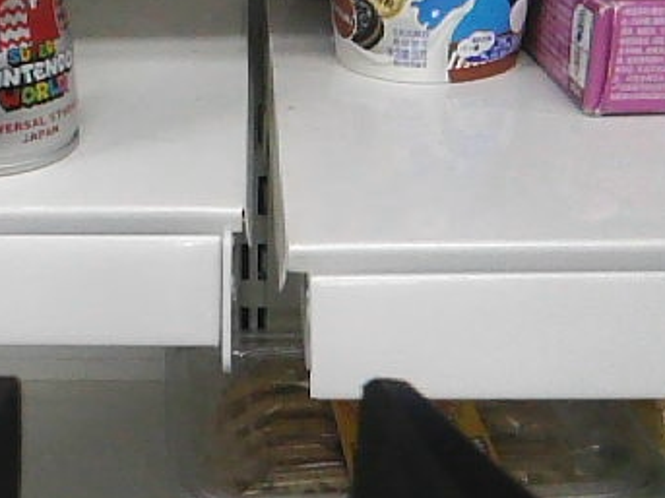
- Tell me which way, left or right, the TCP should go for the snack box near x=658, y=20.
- From what I can see, right.
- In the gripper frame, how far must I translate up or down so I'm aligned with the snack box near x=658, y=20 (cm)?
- Shift 2.1 cm up.
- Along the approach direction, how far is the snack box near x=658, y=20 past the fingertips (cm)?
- Still 18.0 cm.
